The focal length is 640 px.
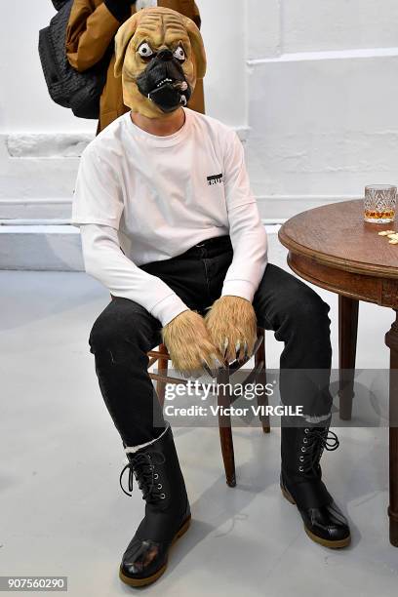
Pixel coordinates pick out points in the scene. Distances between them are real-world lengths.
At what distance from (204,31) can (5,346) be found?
7.02 feet

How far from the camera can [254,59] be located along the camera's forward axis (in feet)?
11.6

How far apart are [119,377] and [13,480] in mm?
686

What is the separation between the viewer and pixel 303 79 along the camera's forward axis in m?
3.49

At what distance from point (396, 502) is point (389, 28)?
2.66 meters

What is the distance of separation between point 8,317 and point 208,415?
1.50 meters

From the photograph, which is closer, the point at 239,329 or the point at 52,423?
the point at 239,329

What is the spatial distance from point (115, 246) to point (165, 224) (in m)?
0.16

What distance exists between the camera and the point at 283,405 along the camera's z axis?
5.27ft

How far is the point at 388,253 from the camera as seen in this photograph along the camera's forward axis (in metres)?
1.42

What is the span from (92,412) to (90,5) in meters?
1.49

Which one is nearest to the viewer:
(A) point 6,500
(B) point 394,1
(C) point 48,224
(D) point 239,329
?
(D) point 239,329

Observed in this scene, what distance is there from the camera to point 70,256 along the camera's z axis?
4.09 m

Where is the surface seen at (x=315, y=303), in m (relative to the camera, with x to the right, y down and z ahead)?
(0.28, 0.01, 1.55)

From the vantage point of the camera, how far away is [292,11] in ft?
11.2

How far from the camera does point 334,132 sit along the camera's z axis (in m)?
3.55

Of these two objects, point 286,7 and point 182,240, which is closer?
point 182,240

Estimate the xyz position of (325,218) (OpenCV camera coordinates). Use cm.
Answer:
(35, -22, 179)

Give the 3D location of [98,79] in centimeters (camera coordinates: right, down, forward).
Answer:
(-38, -83, 245)

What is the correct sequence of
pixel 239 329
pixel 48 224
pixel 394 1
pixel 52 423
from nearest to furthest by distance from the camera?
pixel 239 329 < pixel 52 423 < pixel 394 1 < pixel 48 224

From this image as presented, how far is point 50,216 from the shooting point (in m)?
4.25

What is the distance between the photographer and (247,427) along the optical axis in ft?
7.08

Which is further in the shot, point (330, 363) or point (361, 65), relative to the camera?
point (361, 65)
